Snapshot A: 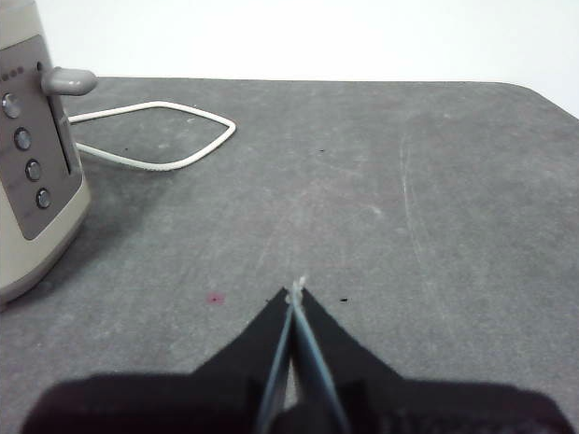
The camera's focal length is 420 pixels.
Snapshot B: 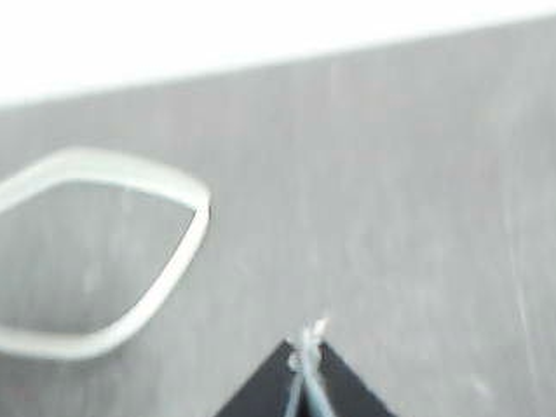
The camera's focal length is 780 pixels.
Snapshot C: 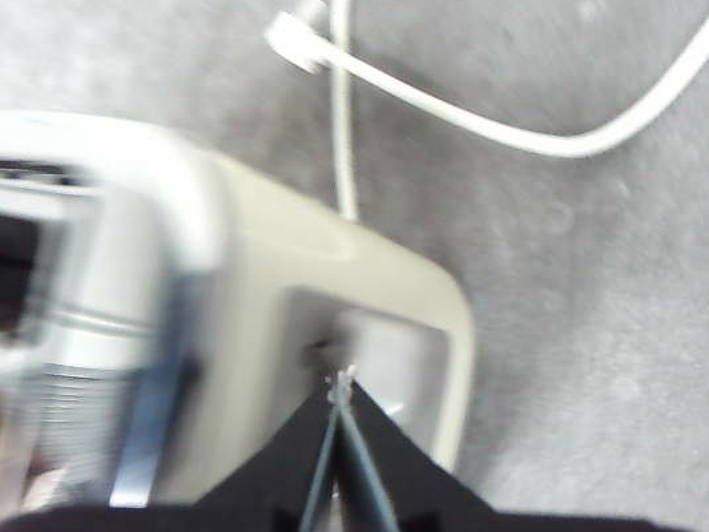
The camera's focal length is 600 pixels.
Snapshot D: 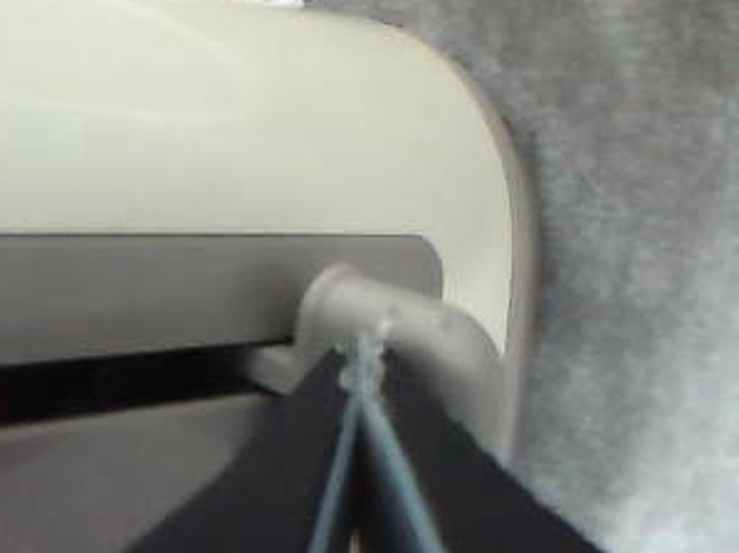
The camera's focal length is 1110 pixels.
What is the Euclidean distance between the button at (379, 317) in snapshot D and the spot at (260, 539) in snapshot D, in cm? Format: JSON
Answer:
{"value_cm": 5.4}
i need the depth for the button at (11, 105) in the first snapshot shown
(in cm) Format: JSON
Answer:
{"value_cm": 24.4}
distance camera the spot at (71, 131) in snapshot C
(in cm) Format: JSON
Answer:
{"value_cm": 16.5}
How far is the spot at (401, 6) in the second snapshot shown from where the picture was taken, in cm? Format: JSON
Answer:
{"value_cm": 71.0}
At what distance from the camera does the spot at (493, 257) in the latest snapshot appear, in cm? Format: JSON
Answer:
{"value_cm": 18.1}
